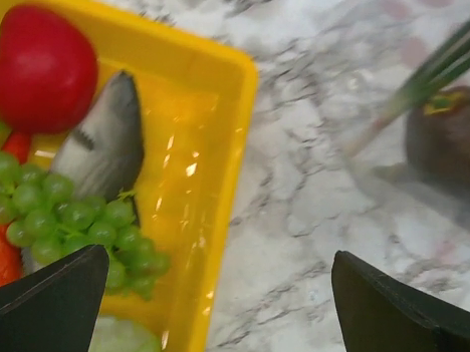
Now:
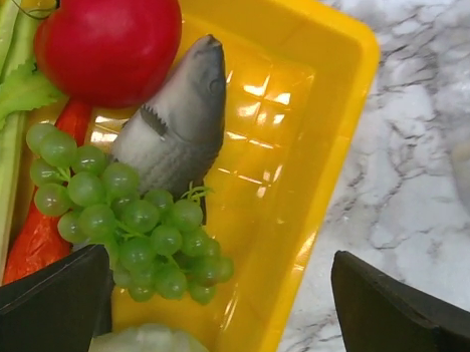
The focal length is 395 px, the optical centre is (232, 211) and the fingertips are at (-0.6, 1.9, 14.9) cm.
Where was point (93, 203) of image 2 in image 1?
[36, 207]
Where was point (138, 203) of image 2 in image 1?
[75, 205]
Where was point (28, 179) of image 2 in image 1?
out of view
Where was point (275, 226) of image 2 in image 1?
[198, 220]
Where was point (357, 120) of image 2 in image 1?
[249, 127]
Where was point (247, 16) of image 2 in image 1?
[151, 54]
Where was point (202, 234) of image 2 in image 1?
[135, 231]
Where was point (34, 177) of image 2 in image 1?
out of view
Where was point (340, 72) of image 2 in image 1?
[232, 90]
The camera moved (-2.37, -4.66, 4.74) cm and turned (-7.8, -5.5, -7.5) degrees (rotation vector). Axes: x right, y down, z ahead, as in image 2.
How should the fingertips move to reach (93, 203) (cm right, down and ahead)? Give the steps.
Match in image 1: (36, 207)
Lens distortion: small
Corrected for the turn = (36, 207) rotated by (7.8, 5.5, 7.5) degrees = (84, 132)
Parallax in y = 132 - 203 = -71 px
Pixels from centre = 132 - 211 = -79 px
Depth = (focal length * move down - pixels from centre * move ahead) / parallax = (395 * (-4.66) - (-79) * 4.74) / (-71) = (-1840.7 - (-374.46)) / (-71) = -1466.24 / (-71) = 20.7 cm
Right of the camera = (x - centre x) * depth / focal length = (93 - 232) * 20.7 / 395 = -7.3 cm
Down from the camera = (y - centre y) * depth / focal length = (203 - 211) * 20.7 / 395 = -0.4 cm
Offset = (right, down, depth) - fingertips = (-7.3, -0.4, 20.7) - (-0.6, 1.9, 14.9) = (-6.7, -2.3, 5.8) cm
Between the fingers? no
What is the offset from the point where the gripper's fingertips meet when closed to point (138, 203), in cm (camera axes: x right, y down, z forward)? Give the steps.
Match in image 1: (75, 205)
Lens distortion: small
Corrected for the turn = (75, 205) rotated by (7.8, 5.5, 7.5) degrees = (121, 134)
Parallax in y = 134 - 203 = -69 px
Pixels from centre = 134 - 211 = -77 px
Depth = (focal length * move down - pixels from centre * move ahead) / parallax = (395 * (-4.66) - (-77) * 4.74) / (-69) = (-1840.7 - (-364.98)) / (-69) = -1475.72 / (-69) = 21.4 cm
Right of the camera = (x - centre x) * depth / focal length = (138 - 232) * 21.4 / 395 = -5.1 cm
Down from the camera = (y - centre y) * depth / focal length = (203 - 211) * 21.4 / 395 = -0.4 cm
Offset = (right, down, depth) - fingertips = (-5.1, -0.4, 21.4) - (-0.6, 1.9, 14.9) = (-4.5, -2.3, 6.5) cm
Between the fingers? no
